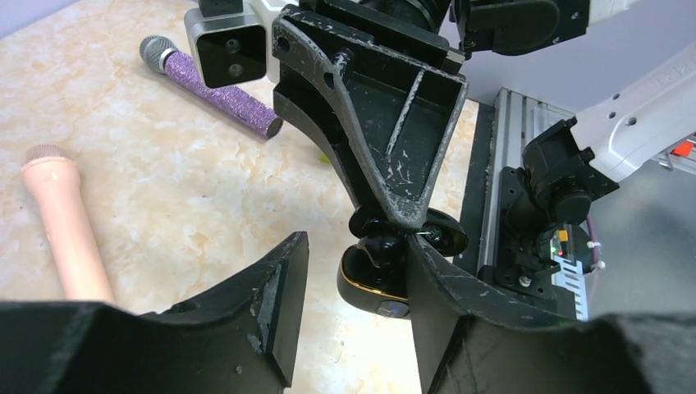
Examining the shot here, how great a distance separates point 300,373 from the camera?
326 millimetres

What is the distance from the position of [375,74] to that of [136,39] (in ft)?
1.854

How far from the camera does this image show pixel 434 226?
0.154m

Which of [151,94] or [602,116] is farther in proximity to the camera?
[151,94]

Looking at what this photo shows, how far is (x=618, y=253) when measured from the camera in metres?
0.480

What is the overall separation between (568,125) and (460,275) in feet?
1.119

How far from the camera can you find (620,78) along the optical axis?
591 mm

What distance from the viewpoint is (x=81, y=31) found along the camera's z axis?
0.555m

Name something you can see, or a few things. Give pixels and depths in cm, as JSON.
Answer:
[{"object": "case", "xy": [371, 283], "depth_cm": 14.8}]

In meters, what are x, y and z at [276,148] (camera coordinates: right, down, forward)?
(-0.106, -0.066, 0.483)

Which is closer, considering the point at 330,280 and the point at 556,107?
the point at 330,280

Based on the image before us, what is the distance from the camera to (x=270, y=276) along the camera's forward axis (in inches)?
3.83

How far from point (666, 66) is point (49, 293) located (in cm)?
58.6

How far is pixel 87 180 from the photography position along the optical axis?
40.2 cm

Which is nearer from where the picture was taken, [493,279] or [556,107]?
[493,279]

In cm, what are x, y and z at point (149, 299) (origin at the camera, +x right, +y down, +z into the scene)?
(-19.7, 9.9, 34.0)

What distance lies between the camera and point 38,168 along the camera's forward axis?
0.351 metres

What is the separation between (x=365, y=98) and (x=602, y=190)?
0.313 m
